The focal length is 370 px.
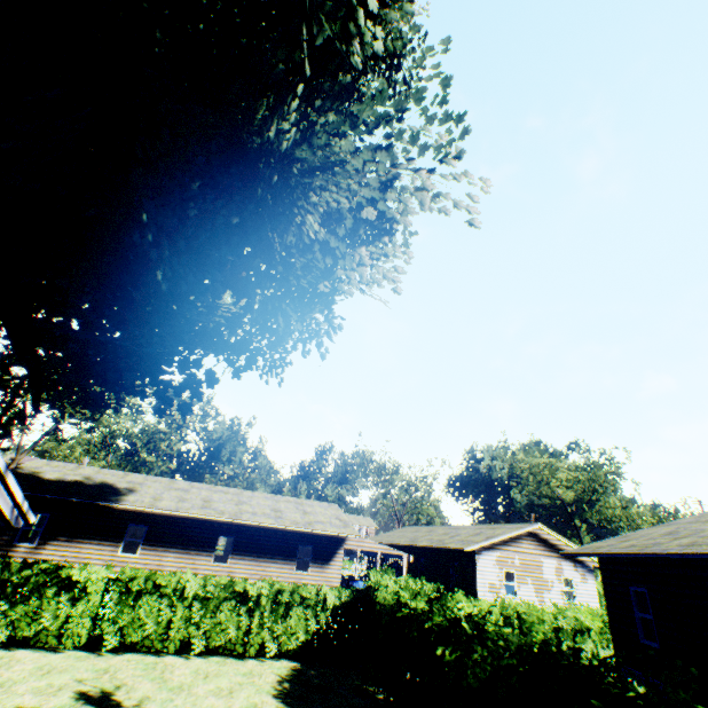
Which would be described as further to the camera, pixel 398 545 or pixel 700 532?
pixel 398 545

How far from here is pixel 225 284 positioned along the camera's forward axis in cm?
1359

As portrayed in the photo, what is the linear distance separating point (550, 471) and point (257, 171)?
77.2 meters

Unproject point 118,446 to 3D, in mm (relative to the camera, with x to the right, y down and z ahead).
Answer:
(-39189, 15295, 61591)

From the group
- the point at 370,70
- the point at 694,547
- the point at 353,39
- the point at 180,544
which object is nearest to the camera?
the point at 353,39

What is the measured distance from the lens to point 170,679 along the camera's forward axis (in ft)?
33.4

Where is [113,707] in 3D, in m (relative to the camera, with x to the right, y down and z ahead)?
(-5.39, 7.92, 8.35)

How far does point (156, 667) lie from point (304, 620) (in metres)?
4.80

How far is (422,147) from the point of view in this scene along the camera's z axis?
11.7 meters

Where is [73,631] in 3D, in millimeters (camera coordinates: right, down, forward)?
(-8562, 8480, 11368)

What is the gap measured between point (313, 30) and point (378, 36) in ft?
4.14

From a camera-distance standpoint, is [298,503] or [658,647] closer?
[658,647]

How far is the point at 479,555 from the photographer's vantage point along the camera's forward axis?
2482 centimetres

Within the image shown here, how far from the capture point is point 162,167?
8019 millimetres

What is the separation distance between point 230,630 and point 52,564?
20.1 feet

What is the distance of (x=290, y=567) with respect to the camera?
23.2 m

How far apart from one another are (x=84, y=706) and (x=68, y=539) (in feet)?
51.2

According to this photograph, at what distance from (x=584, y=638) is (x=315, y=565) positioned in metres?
14.8

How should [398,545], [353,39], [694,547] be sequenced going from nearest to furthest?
[353,39] → [694,547] → [398,545]

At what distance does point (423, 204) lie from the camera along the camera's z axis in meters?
10.9

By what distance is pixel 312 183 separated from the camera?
30.0ft

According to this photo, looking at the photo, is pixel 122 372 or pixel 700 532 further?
pixel 122 372

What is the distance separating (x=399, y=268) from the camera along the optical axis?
41.7ft
